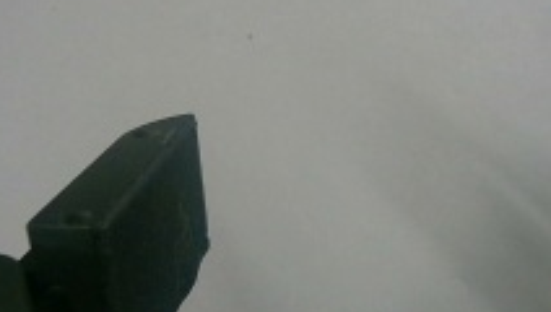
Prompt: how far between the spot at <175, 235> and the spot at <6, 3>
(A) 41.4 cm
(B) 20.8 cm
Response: B

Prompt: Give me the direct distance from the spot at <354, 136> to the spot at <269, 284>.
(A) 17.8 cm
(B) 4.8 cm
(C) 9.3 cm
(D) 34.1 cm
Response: B

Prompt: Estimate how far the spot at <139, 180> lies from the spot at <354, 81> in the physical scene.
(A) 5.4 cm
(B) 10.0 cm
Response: B

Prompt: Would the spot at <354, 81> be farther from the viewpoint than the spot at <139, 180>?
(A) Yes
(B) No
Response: A

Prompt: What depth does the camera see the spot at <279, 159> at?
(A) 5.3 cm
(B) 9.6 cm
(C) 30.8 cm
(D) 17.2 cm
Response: D

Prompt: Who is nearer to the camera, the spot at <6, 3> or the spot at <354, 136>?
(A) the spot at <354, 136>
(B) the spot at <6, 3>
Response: A

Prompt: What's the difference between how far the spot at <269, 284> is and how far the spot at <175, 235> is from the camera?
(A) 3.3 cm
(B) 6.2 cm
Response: B

